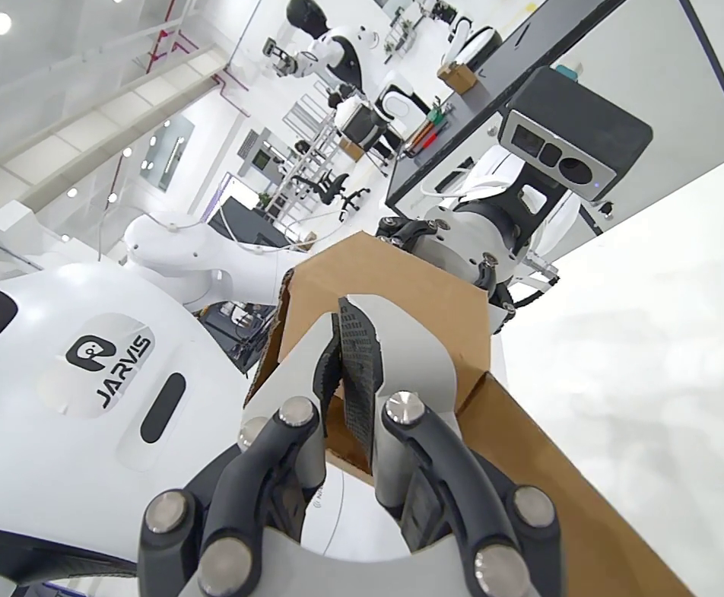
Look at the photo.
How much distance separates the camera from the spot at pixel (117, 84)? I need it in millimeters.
5604
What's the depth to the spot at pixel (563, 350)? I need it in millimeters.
581
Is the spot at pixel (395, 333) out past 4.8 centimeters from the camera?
yes
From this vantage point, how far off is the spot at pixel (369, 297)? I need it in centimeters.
11.4
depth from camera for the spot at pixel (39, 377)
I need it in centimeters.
28.2
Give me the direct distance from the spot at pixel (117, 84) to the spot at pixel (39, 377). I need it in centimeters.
715.0
